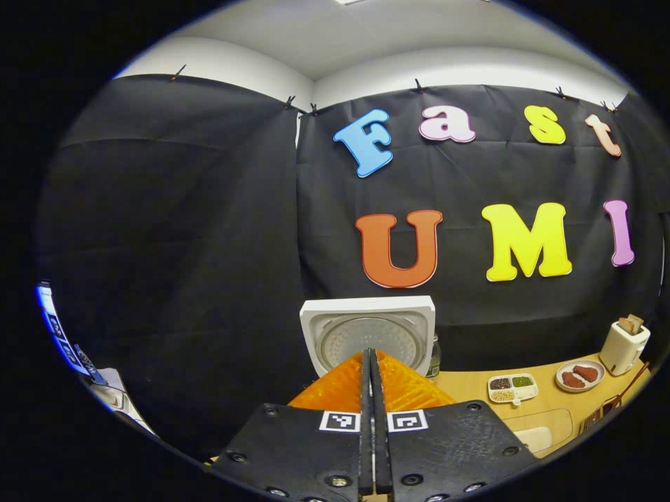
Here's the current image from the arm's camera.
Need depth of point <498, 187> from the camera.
564 millimetres
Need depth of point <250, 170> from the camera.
748 millimetres
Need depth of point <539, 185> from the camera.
480 millimetres
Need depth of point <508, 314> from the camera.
520 millimetres
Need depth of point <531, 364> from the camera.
445 millimetres
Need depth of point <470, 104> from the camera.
595 millimetres
